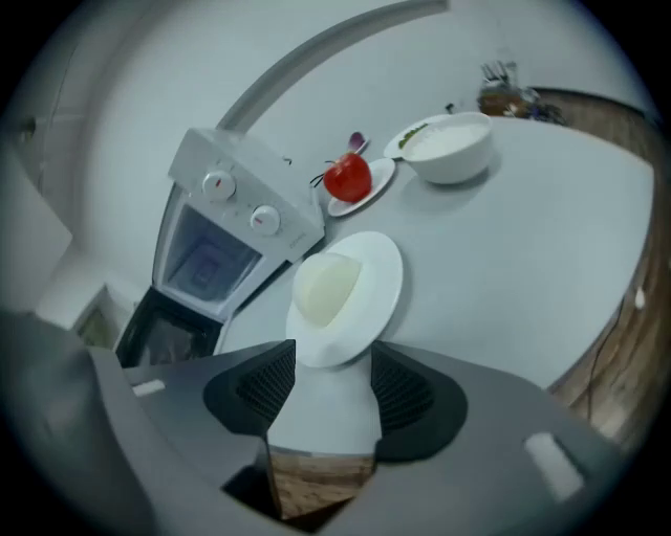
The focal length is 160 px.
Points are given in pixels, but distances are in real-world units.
Tell me the distance between point [216, 150] and point [457, 270]. Roughly is fine.
Answer:
about 27 cm
How far away from the viewer does point [319, 224] sit? Roughly is fine.
Answer:
about 24 cm
Tell me the distance between the camera and point [283, 265]. Roughly is fine.
Answer:
about 34 cm
Which is nearer in depth, point [326, 273] or point [457, 270]?
Answer:
point [457, 270]
